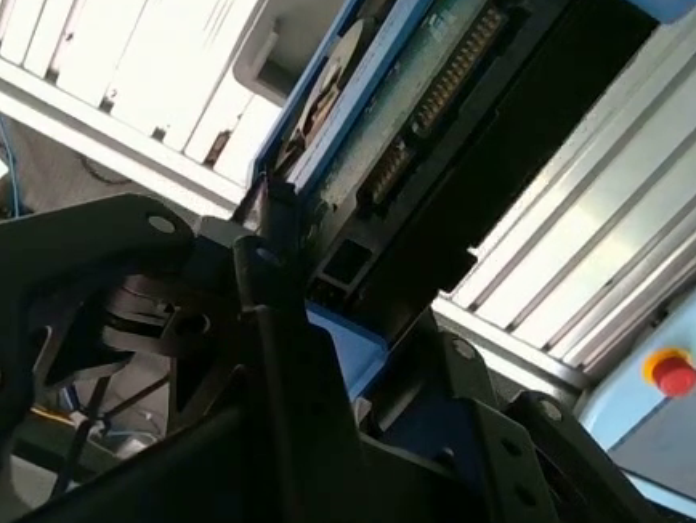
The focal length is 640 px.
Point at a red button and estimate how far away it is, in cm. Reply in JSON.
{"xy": [674, 374], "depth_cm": 47.6}
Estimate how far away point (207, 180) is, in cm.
46.5
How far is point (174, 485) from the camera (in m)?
0.071
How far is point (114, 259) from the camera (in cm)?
9.7
